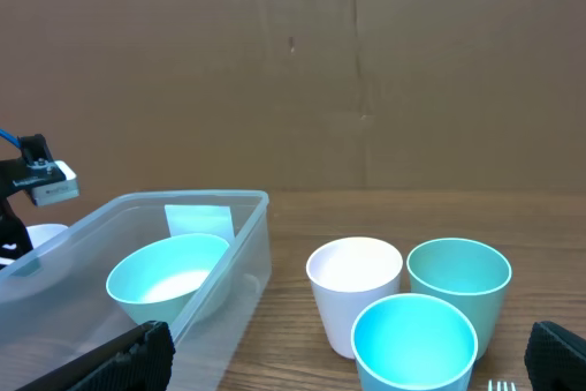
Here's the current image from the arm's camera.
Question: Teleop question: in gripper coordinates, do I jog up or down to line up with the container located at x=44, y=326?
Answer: down

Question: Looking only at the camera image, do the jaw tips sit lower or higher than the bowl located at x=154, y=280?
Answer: lower

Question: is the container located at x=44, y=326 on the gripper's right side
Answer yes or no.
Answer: no

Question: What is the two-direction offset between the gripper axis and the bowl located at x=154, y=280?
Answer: left 21.0cm; down 17.3cm

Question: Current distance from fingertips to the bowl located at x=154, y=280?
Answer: 38.0cm

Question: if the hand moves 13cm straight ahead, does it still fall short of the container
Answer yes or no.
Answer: yes

